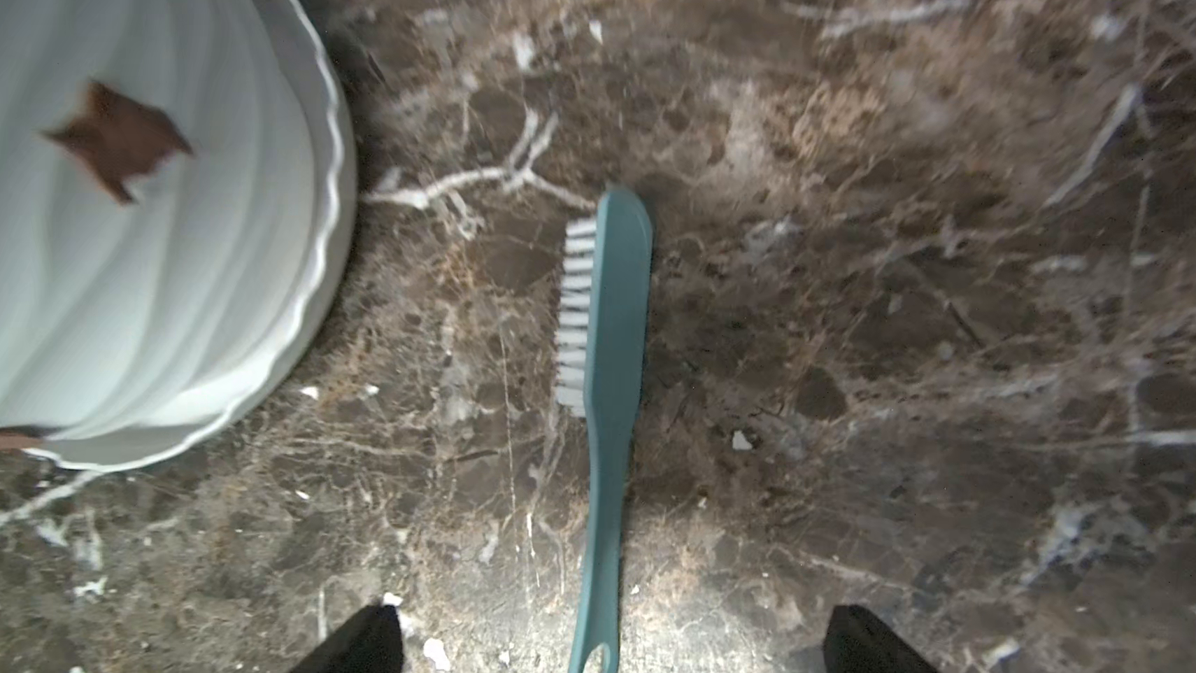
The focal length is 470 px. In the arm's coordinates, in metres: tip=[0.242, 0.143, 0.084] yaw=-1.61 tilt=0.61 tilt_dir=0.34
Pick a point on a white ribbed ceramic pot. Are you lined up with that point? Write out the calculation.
White ribbed ceramic pot: pixel (125, 322)
Spot straight below the gripper: (660, 530)
Gap right in the picture ≈ -0.149 m
Gap up in the picture ≈ 0.062 m
Picture right, in the arm's axes = (cos(yaw), sin(yaw)) = (cos(-1.61), sin(-1.61)) = (-0.039, -0.999)
Picture up, in the arm's axes = (-sin(yaw), cos(yaw)) = (0.999, -0.039)
Move = gap right × picture right + gap up × picture up = -0.149 × (-0.039, -0.999) + 0.062 × (0.999, -0.039) = (0.068, 0.146) m
New position = tip + move = (0.242, 0.143) + (0.068, 0.146) = (0.310, 0.289) m
Length of the move = √(0.068² + 0.146²) = 0.161 m
Lined up (within 0.02 m)? 0.161 ≥ 0.02, so no
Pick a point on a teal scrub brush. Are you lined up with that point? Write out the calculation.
Teal scrub brush: pixel (606, 278)
Spot straight below the gripper: (660, 530)
Gap right in the picture ≈ -0.012 m
Gap up in the picture ≈ 0.078 m
Picture right, in the arm's axes = (cos(yaw), sin(yaw)) = (cos(-1.61), sin(-1.61)) = (-0.039, -0.999)
Picture up, in the arm's axes = (-sin(yaw), cos(yaw)) = (0.999, -0.039)
Move = gap right × picture right + gap up × picture up = -0.012 × (-0.039, -0.999) + 0.078 × (0.999, -0.039) = (0.078, 0.009) m
New position = tip + move = (0.242, 0.143) + (0.078, 0.009) = (0.320, 0.152) m
Length of the move = √(0.078² + 0.009²) = 0.079 m
Lined up (within 0.02 m)? 0.079 ≥ 0.02, so no
